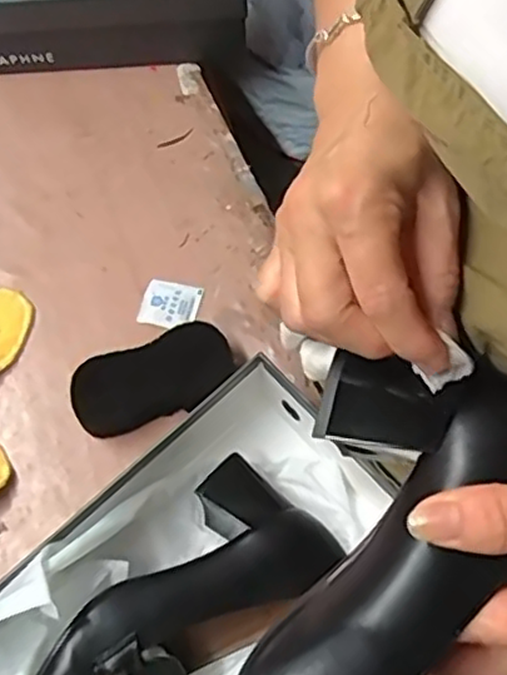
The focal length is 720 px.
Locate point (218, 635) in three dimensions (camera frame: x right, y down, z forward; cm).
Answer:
(-2.4, 19.3, 50.6)

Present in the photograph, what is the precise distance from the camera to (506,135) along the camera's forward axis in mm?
224

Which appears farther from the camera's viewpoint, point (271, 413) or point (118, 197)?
point (118, 197)

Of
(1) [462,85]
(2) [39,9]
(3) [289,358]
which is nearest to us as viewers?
(1) [462,85]

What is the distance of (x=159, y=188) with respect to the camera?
0.68m

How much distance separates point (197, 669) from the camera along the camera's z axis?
1.650 ft

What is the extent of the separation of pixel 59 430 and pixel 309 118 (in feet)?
1.64

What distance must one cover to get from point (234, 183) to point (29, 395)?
0.881 feet

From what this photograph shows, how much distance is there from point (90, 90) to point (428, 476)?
59.4 centimetres

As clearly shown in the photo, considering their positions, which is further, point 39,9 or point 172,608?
point 39,9

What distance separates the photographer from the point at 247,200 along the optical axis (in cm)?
66.7

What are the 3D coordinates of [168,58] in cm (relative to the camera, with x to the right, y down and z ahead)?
(-9.2, -30.1, 73.9)

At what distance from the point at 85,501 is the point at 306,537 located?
7.03 inches

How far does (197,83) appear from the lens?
0.73 metres

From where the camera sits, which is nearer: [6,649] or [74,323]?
[6,649]

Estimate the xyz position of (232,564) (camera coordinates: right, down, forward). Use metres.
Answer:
(-0.014, 0.142, 0.483)

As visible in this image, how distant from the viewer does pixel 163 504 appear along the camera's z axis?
1.723ft

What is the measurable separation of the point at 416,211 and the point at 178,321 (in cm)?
36.4

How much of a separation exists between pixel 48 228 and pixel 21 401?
171mm

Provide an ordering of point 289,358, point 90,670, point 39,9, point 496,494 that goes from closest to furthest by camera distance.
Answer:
1. point 496,494
2. point 90,670
3. point 289,358
4. point 39,9

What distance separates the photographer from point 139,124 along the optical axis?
713 mm

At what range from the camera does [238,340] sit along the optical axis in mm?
608

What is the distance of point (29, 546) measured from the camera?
0.55m
